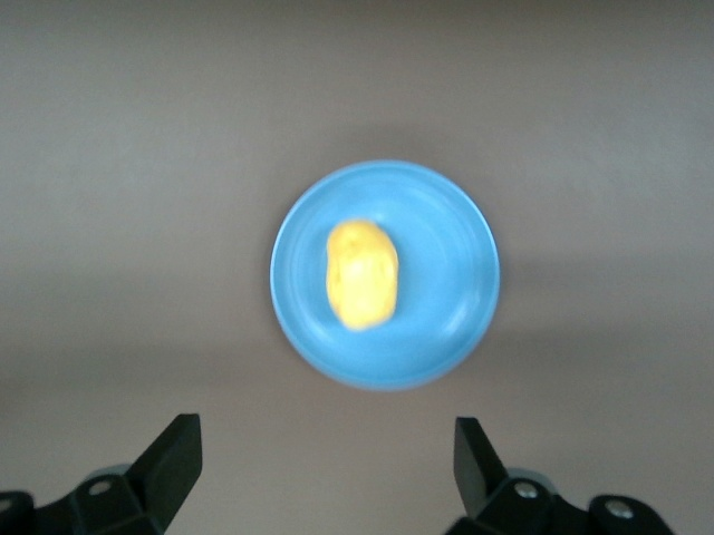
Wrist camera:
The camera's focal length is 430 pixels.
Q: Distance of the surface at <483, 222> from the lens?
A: 371 millimetres
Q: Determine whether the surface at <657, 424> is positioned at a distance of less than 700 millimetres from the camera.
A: yes
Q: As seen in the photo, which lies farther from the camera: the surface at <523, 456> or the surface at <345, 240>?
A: the surface at <523, 456>
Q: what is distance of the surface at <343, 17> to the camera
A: 370 millimetres
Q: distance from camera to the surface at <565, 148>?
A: 384 millimetres
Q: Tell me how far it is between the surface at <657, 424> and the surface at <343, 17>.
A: 482 millimetres
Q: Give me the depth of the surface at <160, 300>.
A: 404 millimetres
